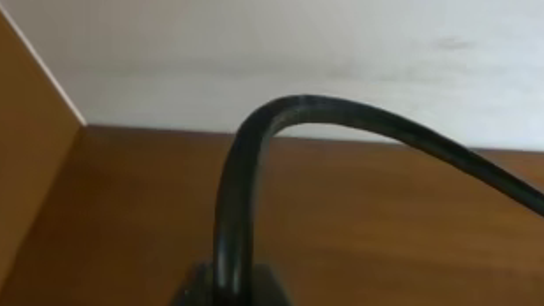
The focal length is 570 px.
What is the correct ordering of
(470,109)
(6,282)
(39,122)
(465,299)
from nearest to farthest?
(465,299)
(470,109)
(6,282)
(39,122)

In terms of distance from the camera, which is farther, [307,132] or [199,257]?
[307,132]

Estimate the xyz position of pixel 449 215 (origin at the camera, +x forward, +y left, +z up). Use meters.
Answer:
(0.668, -0.200, -0.069)

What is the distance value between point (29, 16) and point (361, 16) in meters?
0.405

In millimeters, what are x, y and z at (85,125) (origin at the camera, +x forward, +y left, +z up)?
(853, 283, 42)

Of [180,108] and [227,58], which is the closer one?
[227,58]

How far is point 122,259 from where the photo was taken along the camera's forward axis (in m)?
0.707

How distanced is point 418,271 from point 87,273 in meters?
0.387

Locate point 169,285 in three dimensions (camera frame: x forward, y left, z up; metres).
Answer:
(0.676, 0.119, -0.152)

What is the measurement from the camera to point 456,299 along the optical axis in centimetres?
61.4

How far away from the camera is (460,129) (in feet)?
2.275

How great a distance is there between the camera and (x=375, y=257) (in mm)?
655

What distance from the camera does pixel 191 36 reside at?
2.139ft

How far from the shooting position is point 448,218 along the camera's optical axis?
667mm

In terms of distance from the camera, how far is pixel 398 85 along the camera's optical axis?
0.653m

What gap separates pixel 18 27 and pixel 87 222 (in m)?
0.267

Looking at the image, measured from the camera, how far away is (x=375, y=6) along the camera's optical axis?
0.563 metres

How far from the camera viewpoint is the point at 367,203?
27.41 inches

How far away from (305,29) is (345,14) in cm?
4.9

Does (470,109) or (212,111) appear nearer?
(470,109)

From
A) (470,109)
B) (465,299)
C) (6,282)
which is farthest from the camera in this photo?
(6,282)

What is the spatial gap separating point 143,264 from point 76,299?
8.7 centimetres

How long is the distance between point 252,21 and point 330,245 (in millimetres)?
268
